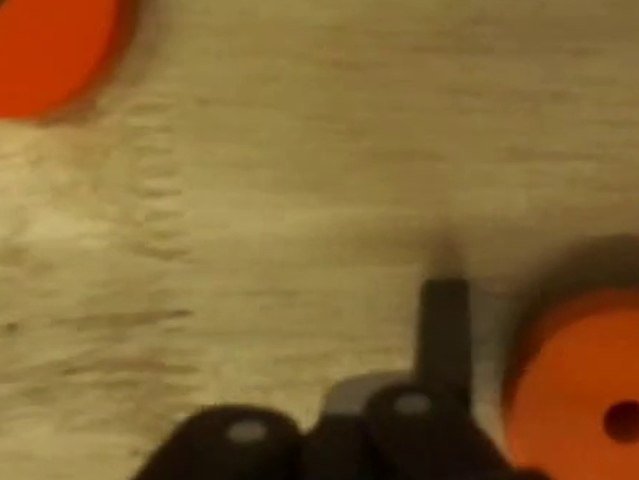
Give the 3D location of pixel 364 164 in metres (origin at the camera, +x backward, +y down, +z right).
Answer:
(-0.162, -0.012, 0.007)

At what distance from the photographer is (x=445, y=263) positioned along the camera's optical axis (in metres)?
0.17

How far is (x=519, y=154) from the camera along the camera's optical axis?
16.1 centimetres

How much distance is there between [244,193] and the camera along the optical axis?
0.540 feet

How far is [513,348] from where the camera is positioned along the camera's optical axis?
0.546 feet

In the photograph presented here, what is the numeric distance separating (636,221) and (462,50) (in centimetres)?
3.8

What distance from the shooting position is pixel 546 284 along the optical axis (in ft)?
0.55

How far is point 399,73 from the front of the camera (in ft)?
0.52

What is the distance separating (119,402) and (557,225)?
0.247 ft

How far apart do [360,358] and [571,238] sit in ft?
0.13

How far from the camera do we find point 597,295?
0.16 metres

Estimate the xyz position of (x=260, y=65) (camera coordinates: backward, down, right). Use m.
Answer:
(-0.159, -0.026, -0.009)

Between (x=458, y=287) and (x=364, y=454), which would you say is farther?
(x=458, y=287)

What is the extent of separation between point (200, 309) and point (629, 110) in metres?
0.07

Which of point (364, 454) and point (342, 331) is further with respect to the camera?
point (342, 331)

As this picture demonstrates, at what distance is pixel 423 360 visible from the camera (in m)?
0.14

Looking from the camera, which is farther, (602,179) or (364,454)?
(602,179)
